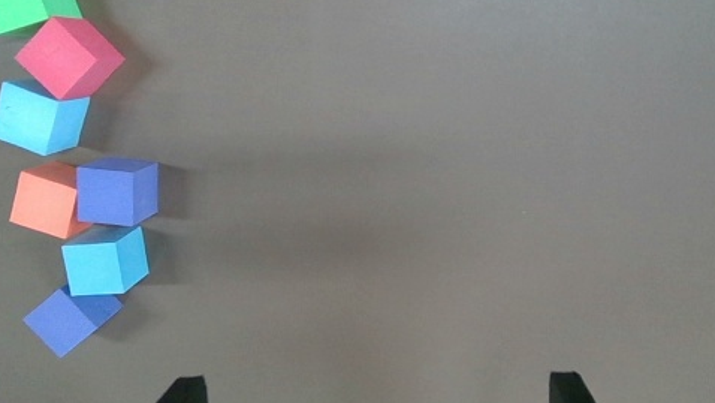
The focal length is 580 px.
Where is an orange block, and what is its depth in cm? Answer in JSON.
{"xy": [47, 197], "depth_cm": 61.3}
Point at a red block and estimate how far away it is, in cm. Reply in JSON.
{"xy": [71, 57], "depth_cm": 58.3}
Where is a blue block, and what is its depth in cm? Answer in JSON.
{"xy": [44, 125], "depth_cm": 59.8}
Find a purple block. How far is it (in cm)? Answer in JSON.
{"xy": [117, 186], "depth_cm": 60.8}
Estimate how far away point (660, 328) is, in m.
0.694
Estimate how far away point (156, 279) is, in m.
0.693
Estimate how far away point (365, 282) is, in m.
0.688
